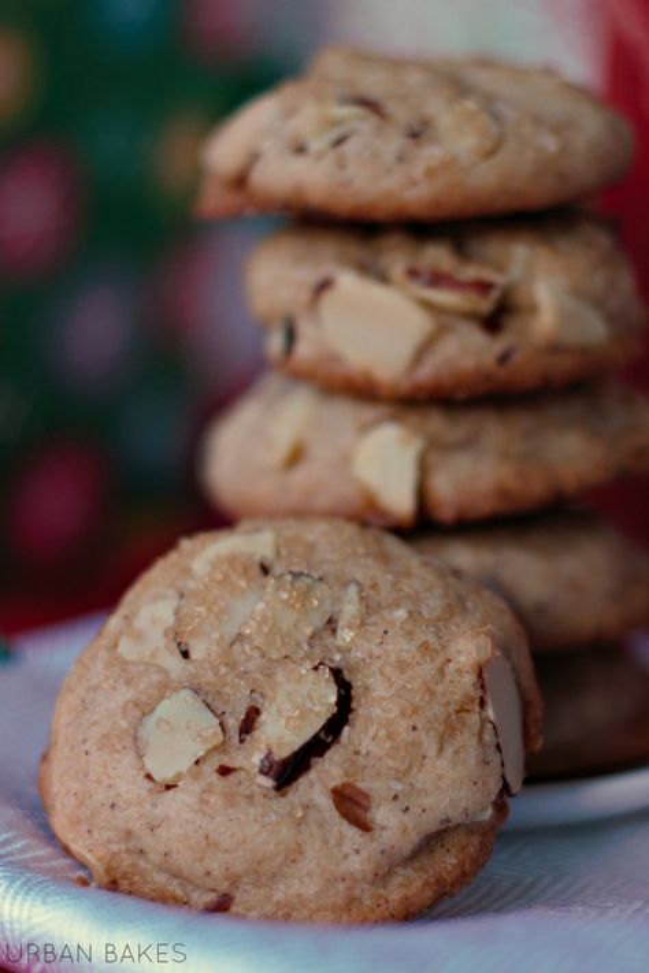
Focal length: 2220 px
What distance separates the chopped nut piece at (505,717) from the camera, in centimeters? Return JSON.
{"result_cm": 28.4}

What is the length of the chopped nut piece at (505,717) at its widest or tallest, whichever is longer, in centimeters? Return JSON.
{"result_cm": 1.8}

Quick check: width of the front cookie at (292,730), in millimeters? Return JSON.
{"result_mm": 63}

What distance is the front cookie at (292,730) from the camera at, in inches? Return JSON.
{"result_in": 10.8}

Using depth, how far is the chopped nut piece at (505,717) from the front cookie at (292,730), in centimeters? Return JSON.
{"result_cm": 2.8}

